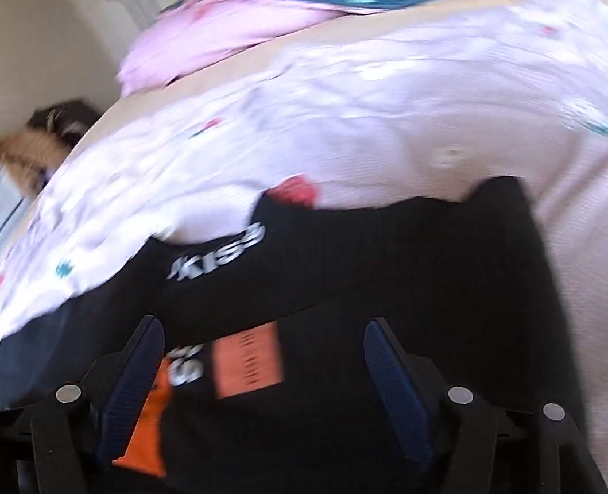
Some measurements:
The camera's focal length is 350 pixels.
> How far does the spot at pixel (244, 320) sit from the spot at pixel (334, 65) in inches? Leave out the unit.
16.1
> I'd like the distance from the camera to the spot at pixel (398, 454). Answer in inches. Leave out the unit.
5.5
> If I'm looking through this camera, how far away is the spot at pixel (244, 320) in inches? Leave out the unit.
9.2
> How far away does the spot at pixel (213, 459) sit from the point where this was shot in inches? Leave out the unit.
6.6
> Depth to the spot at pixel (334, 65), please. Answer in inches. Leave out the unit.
18.7
